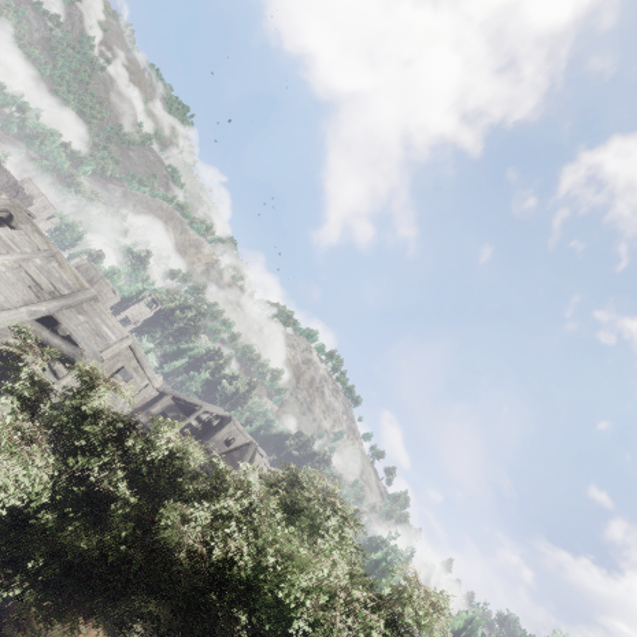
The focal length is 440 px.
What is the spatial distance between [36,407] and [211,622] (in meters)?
6.45

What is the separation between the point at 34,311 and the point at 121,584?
11017mm

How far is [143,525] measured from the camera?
974 centimetres

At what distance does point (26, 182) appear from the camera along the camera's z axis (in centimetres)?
7765

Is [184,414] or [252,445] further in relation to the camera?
[184,414]

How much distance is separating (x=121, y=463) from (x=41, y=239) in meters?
13.3

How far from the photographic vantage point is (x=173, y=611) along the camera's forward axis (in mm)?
8148

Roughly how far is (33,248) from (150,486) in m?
13.0

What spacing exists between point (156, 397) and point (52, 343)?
1081 inches

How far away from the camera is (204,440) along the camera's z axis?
37777mm

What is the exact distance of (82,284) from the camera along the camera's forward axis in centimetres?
2013

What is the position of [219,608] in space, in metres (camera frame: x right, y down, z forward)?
(-1.80, 5.43, 7.94)

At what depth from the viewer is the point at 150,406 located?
42675 millimetres

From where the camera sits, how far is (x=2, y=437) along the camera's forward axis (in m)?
8.50

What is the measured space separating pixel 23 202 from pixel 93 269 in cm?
1042

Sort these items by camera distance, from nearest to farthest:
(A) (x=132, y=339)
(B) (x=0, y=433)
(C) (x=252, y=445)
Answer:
(B) (x=0, y=433)
(A) (x=132, y=339)
(C) (x=252, y=445)

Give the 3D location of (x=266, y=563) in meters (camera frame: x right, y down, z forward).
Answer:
(-0.99, 4.85, 8.36)

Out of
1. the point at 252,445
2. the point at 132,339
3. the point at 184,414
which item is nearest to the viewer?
the point at 132,339

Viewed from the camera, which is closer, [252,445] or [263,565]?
[263,565]

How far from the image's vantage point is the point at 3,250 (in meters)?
17.5

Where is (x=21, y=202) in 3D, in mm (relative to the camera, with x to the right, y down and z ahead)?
(-30585, -11660, 50488)

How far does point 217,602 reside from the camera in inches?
317
